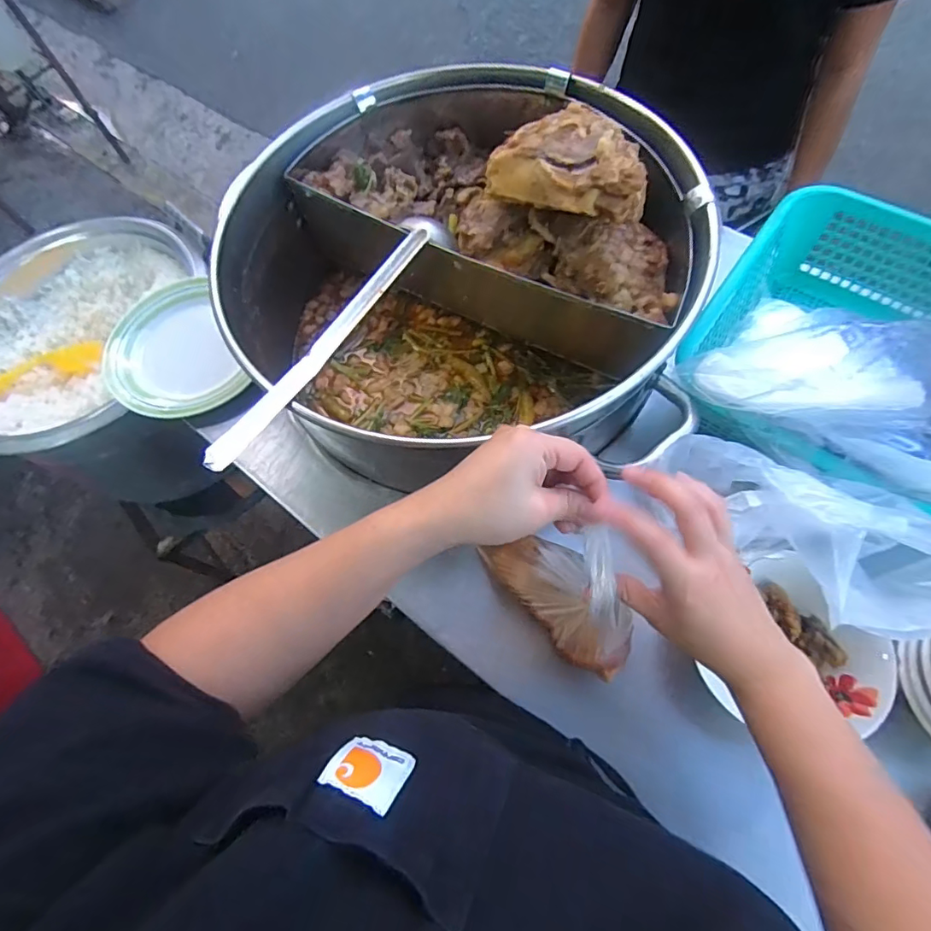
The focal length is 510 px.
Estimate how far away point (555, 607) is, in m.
0.36
